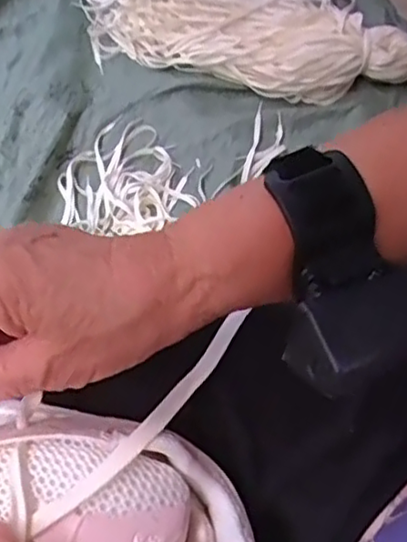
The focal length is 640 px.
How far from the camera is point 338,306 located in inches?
9.61

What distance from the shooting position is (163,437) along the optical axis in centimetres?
28.7

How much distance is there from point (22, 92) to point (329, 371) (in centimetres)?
82.4

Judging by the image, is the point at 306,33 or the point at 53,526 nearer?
the point at 53,526

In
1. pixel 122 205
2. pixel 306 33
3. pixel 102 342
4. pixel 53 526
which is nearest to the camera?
pixel 102 342

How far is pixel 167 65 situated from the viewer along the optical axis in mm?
980

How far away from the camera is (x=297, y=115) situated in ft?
3.046

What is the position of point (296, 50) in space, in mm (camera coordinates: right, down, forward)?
(137, -326, 935)

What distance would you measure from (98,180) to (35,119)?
130 millimetres

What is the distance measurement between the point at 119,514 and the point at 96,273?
0.108m

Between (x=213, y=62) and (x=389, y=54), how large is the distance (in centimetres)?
26.5

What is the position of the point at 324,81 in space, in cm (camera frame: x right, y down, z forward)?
(17.8, -27.9, 93.1)

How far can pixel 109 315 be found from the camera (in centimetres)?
23.9

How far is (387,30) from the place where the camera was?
3.118 feet

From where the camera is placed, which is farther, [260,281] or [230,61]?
[230,61]

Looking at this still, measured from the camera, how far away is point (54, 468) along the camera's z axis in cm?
28.3

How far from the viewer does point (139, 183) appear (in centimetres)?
89.2

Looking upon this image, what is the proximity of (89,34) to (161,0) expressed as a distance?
0.126 m

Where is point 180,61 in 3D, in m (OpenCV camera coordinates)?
(-0.035, -0.321, 0.973)

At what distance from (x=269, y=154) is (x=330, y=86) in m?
0.139

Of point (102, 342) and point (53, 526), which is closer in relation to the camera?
point (102, 342)

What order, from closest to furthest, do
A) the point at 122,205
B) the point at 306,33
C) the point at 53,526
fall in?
the point at 53,526
the point at 122,205
the point at 306,33

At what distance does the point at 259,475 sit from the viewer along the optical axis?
1.092ft
